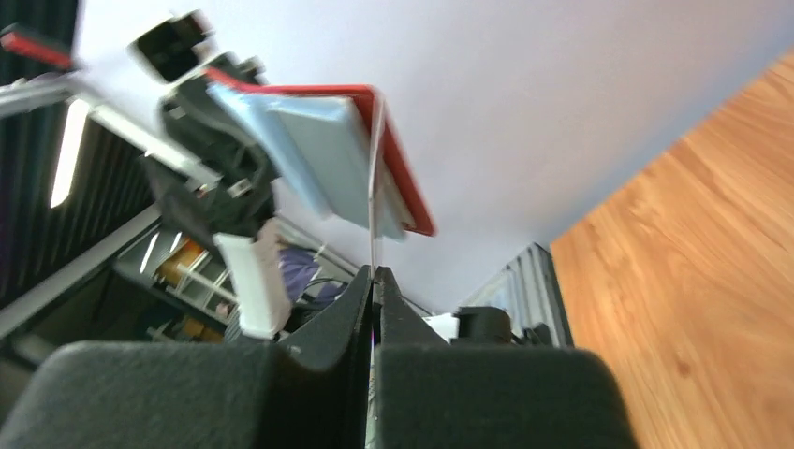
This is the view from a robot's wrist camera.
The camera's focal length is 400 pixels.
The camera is 15.4 inches above the table.
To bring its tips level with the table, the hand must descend 14.1 inches.
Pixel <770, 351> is 0.0 inches above the table.
